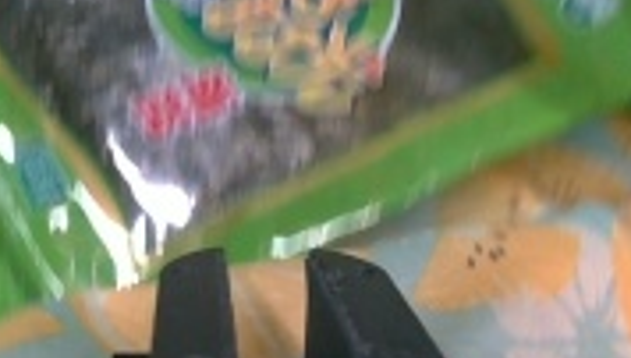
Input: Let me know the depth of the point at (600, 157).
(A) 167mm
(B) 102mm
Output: A
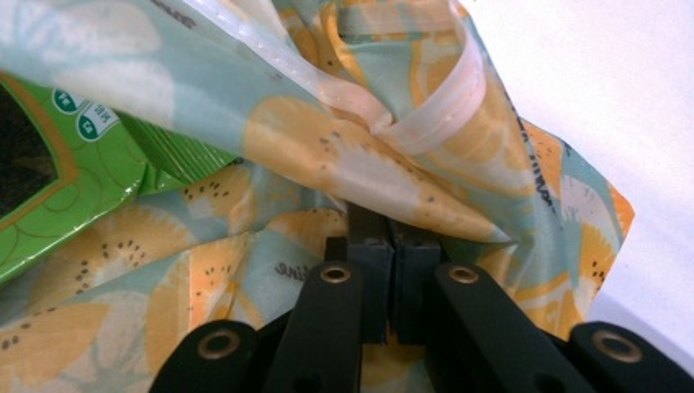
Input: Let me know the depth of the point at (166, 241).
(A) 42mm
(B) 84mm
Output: B
